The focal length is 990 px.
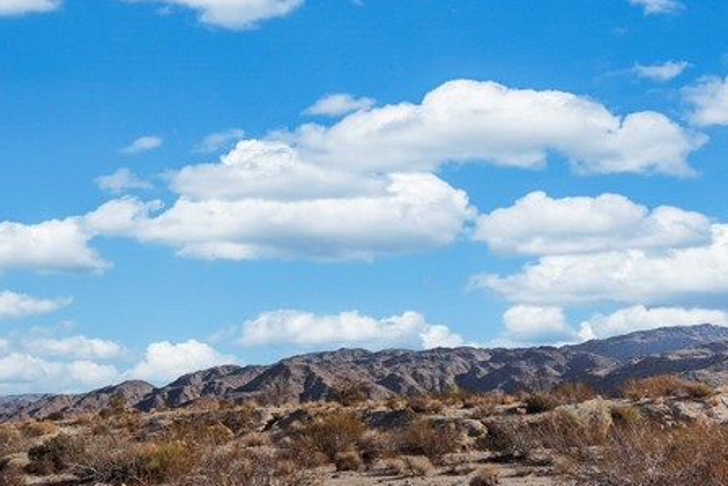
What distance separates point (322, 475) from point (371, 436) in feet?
36.1

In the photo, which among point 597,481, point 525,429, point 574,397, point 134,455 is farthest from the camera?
point 574,397

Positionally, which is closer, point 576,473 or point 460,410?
point 576,473

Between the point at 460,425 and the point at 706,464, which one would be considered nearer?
the point at 706,464

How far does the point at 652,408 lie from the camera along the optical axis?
42.2 m

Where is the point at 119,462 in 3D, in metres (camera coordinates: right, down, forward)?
(-6.75, 6.05, 27.26)

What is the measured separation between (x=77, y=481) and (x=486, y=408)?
19726 millimetres

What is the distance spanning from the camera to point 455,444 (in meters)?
34.1

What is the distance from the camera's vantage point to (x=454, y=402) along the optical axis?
4894cm

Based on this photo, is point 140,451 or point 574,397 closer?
point 140,451

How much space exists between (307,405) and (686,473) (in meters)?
37.6

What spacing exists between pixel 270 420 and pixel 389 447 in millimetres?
15735

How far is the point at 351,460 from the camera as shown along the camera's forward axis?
31566 mm

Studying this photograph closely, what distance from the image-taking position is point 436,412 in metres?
44.0

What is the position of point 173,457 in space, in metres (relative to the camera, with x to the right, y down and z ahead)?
(-4.94, 5.55, 25.57)

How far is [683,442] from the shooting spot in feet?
60.7

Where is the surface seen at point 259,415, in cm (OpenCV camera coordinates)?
(-526, 865, 4969)

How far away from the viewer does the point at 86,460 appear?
28.5m

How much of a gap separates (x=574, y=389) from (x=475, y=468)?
805 inches

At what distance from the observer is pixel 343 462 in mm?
31514

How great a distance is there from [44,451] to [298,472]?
48.1 ft

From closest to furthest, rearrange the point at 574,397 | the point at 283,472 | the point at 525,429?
the point at 283,472
the point at 525,429
the point at 574,397

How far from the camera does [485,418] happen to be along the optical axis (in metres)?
40.0
